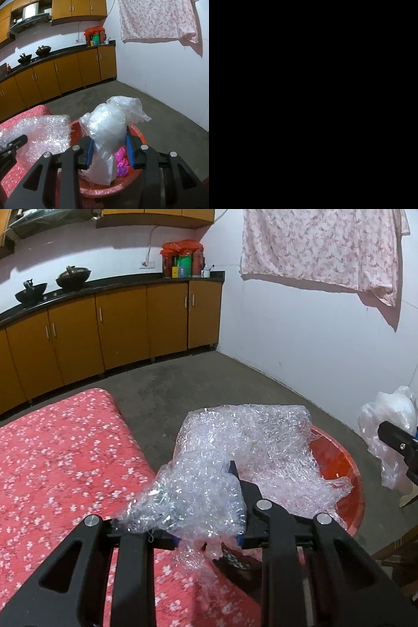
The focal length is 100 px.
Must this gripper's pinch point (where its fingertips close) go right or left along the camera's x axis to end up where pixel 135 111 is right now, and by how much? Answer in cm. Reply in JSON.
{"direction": "right", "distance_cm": 2.5}

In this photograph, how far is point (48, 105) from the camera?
149.9 centimetres

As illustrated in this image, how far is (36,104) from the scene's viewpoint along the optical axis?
1.506 meters

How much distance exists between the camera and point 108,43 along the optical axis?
1.739 meters

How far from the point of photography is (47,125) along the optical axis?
0.163 meters

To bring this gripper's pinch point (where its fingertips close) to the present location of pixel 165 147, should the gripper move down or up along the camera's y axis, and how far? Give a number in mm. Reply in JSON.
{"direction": "down", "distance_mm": 326}

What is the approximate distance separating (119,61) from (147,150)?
1.899 metres

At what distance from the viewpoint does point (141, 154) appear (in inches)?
2.62

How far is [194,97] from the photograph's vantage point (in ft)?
2.389

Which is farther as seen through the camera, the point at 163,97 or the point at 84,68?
the point at 84,68

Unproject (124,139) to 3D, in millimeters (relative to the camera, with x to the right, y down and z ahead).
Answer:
(20, 36, 95)

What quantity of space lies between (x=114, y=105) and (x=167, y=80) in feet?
3.951

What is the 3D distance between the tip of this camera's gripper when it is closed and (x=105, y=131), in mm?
42

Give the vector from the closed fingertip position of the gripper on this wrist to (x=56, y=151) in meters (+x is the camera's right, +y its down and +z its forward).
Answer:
(-0.093, 0.044, 0.012)

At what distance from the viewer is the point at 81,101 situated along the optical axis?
4.825 ft

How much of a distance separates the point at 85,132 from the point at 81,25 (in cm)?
238.1

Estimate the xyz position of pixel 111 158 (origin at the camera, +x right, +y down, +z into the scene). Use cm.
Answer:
(0.6, 5.3, 8.8)

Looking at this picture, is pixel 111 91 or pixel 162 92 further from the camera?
pixel 111 91

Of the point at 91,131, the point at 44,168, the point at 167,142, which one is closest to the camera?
the point at 44,168

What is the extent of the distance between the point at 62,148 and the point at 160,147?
80.4cm

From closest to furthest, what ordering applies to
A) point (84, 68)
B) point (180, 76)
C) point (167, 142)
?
point (167, 142) → point (180, 76) → point (84, 68)

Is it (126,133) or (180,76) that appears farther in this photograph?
(180,76)

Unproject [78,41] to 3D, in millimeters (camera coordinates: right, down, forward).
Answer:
(-594, -1355, 1781)

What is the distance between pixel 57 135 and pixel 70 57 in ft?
5.182

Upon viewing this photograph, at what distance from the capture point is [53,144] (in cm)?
14.9

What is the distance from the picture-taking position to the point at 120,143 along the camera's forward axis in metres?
0.094

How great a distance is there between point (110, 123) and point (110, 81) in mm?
2006
